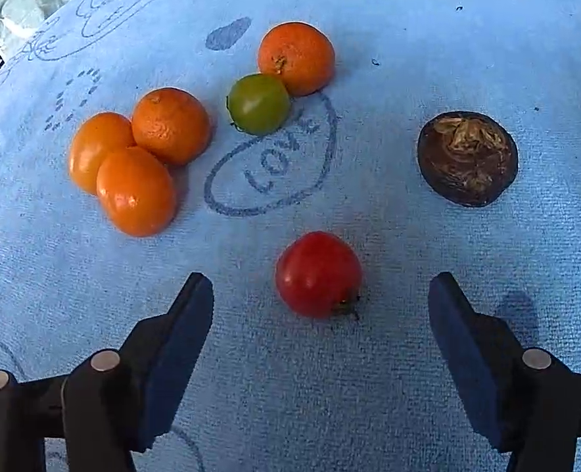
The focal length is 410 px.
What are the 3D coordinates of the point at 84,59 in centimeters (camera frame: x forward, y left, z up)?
(29.5, 18.3, 14.6)

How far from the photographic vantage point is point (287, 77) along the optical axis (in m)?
0.185

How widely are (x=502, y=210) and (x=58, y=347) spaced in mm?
201

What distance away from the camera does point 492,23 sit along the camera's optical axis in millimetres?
196

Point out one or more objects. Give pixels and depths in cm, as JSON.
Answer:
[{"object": "dark brown fruit", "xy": [467, 158], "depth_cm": 13.5}, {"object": "green tomato", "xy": [258, 104], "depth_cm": 17.8}]

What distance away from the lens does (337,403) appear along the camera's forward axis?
0.126 m

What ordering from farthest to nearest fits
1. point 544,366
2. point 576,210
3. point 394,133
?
point 394,133 > point 576,210 > point 544,366

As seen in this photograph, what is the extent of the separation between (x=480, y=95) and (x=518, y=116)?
23 millimetres

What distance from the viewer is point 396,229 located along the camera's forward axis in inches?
5.96

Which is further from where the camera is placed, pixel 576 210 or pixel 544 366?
pixel 576 210

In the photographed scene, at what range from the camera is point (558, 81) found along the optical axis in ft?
0.533

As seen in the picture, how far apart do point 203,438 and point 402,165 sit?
5.26 inches

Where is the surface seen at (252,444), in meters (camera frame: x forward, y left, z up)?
(0.125, 0.014, -0.071)

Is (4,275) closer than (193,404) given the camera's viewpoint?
No

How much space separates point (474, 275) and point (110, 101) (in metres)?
0.243

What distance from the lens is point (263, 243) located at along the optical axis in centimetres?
16.4

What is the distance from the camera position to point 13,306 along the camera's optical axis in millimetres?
178

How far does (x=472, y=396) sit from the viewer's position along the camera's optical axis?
0.256 ft
